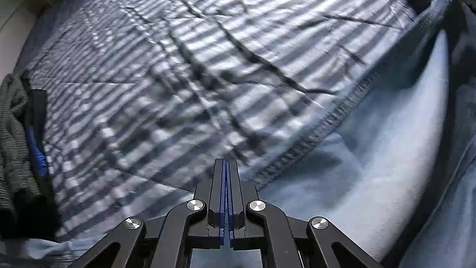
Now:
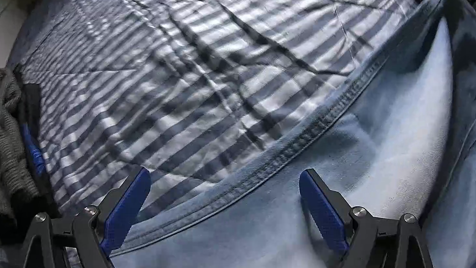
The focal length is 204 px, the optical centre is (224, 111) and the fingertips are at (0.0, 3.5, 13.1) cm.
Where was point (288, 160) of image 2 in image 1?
[271, 178]
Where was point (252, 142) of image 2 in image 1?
[237, 158]
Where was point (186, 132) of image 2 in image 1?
[177, 146]
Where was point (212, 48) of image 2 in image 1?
[204, 66]
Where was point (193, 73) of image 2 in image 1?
[186, 90]
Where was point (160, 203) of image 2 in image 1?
[151, 210]
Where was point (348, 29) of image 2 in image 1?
[342, 46]
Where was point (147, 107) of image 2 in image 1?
[143, 121]
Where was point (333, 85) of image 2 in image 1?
[321, 104]
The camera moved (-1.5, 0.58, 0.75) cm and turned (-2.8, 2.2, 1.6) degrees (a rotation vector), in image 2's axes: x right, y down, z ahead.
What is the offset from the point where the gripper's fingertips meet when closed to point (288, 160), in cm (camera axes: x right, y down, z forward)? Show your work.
Same point in image 1: (271, 178)
Lens distortion: small
Corrected for the turn = (271, 178) rotated by (2.8, -2.2, -1.6) degrees = (264, 165)
Shift in x = 264 - 288 = -24 px
Pixels from centre = 264 - 224 = 40 px
Depth = (focal length · move right - pixels from centre · move ahead) / shift = (204 · (-1.5) - 40 · 0.75) / (-24) = (-306 - 30) / (-24) = -336 / (-24) = 14.0 cm
Right of the camera ≈ 4.7 cm
Down from the camera ≈ 3.5 cm
From the fingertips = (right, down, depth) - fingertips = (4.7, 3.5, 14.0) - (0.0, 3.5, 13.1) = (4.7, 0.0, 0.9) cm
Between the fingers? maybe
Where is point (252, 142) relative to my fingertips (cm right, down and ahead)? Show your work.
Same point in image 1: (237, 158)
Lens distortion: small
Corrected for the turn = (237, 158) rotated by (2.8, -2.2, -1.6) degrees = (230, 147)
Shift in x = 230 - 252 = -22 px
Pixels from centre = 230 - 224 = 6 px
Depth = (focal length · move right - pixels from centre · move ahead) / shift = (204 · (-1.5) - 6 · 0.75) / (-22) = (-306 - 4.5) / (-22) = -310.5 / (-22) = 14.1 cm
Right of the camera = (x - centre x) · depth / focal length = (252 - 224) · 14.1 / 204 = 1.9 cm
Down from the camera = (y - centre y) · depth / focal length = (142 - 111) · 14.1 / 204 = 2.1 cm
From the fingertips = (right, down, depth) - fingertips = (1.9, 2.1, 14.1) - (0.0, 3.5, 13.1) = (1.9, -1.4, 1.0) cm
Between the fingers? maybe
